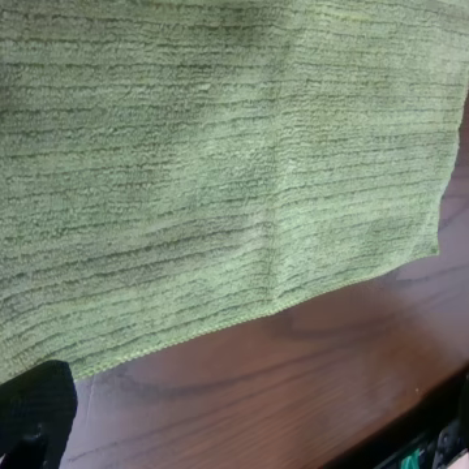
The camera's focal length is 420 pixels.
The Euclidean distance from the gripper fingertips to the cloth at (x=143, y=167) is 11 cm.
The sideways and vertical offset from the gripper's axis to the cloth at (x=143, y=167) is 5 cm left and 2 cm up.
